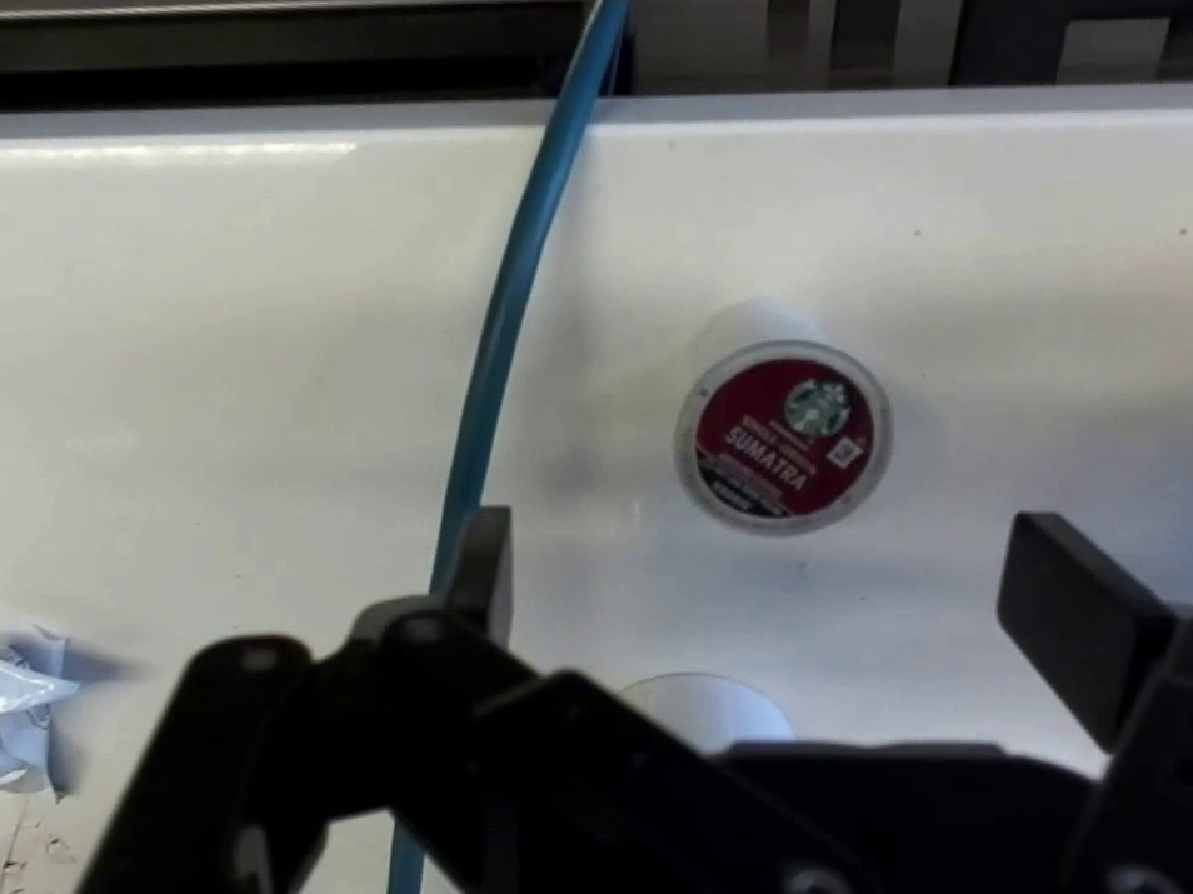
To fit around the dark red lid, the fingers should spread 0.046 m.
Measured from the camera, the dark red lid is 0.206 m away.
